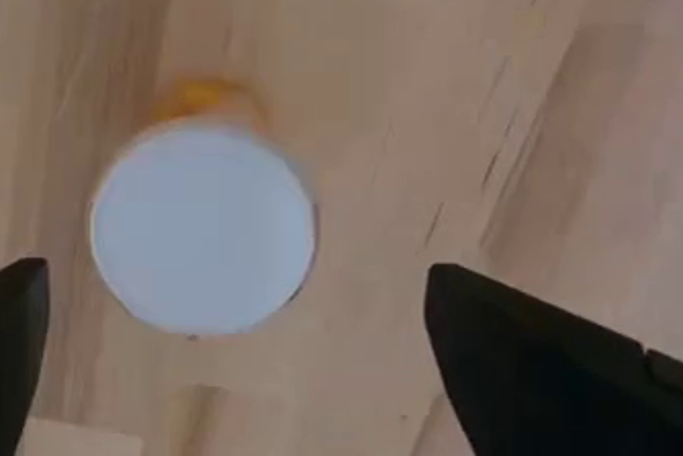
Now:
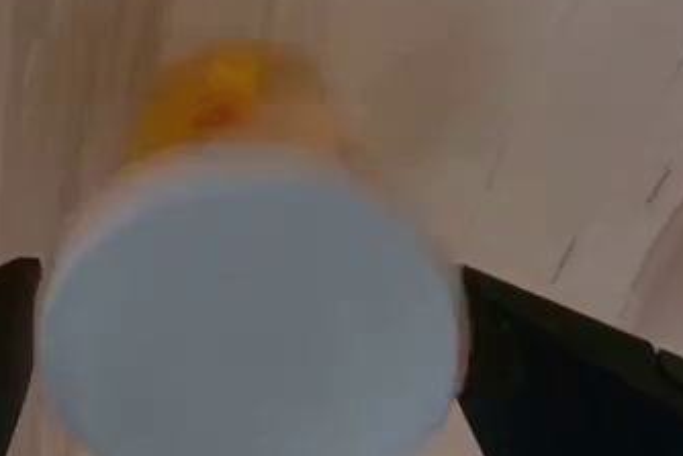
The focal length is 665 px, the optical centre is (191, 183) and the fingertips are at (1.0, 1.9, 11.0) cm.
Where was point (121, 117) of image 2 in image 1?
[128, 128]
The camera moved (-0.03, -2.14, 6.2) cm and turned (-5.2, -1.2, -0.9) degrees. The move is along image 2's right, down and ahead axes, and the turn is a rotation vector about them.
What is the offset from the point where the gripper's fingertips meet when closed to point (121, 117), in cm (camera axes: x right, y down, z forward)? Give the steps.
In image 1: (128, 128)
Lens distortion: small
With the camera's turn undone = (128, 128) rotated by (5.2, 1.2, 0.9) degrees = (143, 66)
Disparity in y = 66 − 117 = -51 px
Pixels from centre = 66 − 183 = -117 px
Depth = (focal length × move down − pixels from centre × move ahead) / disparity = (665 × (-2.14) − (-117) × 6.2) / (-51) = (-1423.1 − (-725.4)) / (-51) = -697.7 / (-51) = 13.7 cm
Right of the camera = (x − centre x) × depth / focal length = (121 − 191) × 13.7 / 665 = -1.4 cm
Down from the camera = (y − centre y) × depth / focal length = (117 − 183) × 13.7 / 665 = -1.4 cm
Offset = (right, down, depth) − fingertips = (-1.4, -1.4, 13.7) − (1.0, 1.9, 11.0) = (-2.4, -3.3, 2.7) cm
Is that point where the fingertips would close? no
